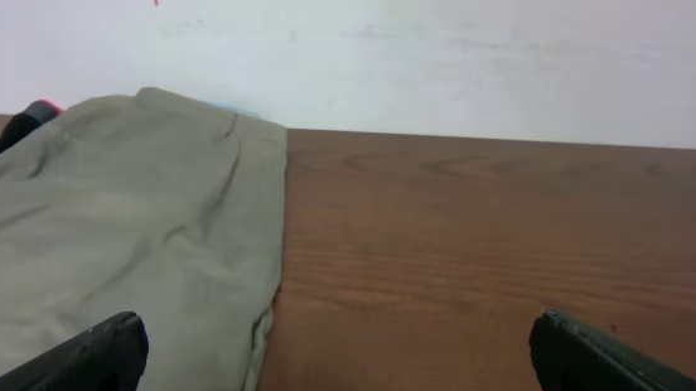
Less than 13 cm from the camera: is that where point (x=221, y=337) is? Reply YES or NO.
NO
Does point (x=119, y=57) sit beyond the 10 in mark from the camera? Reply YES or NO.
YES
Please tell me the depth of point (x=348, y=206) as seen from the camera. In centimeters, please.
44.5 cm from the camera.
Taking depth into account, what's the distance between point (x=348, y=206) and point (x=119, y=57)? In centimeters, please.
approx 38.1 cm
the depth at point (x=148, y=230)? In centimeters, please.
31.0 cm from the camera.
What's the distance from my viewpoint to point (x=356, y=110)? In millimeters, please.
Roughly 609 mm.
